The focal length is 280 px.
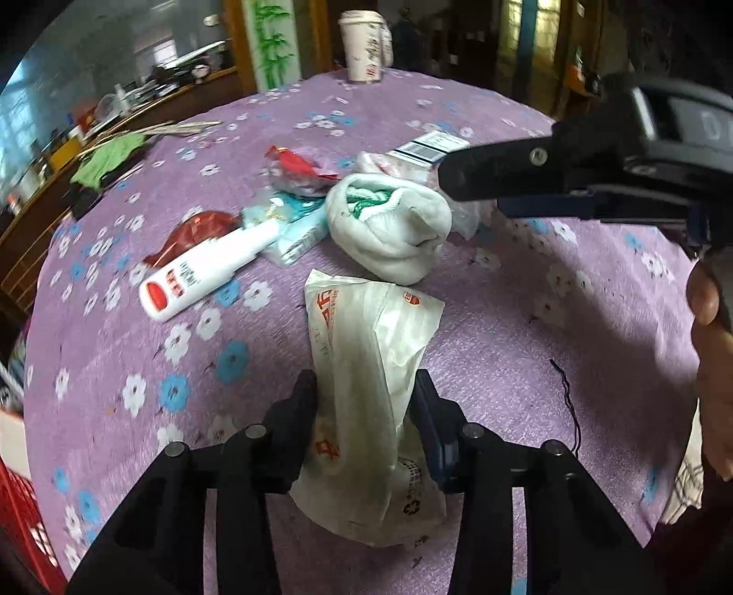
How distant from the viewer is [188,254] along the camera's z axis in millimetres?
141

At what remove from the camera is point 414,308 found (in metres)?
0.129

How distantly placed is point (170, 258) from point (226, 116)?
0.457 m

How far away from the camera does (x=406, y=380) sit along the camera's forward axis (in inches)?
4.26

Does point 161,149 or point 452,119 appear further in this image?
point 161,149

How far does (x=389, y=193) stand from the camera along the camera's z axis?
13.9 cm

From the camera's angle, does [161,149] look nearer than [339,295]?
No

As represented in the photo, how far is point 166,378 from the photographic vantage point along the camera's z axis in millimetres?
129

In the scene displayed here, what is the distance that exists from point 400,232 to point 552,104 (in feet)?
6.956

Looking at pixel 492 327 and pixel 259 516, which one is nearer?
pixel 259 516

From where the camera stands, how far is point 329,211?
0.431 feet

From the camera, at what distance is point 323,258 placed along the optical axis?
0.571ft

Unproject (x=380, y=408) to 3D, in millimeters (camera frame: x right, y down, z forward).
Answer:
(5, 35, 90)

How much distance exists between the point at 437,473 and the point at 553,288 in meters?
0.150

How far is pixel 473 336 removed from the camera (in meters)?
0.140

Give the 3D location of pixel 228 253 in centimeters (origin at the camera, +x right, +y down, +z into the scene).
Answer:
(-8.0, -3.0, 15.0)

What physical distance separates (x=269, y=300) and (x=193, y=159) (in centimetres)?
29.7
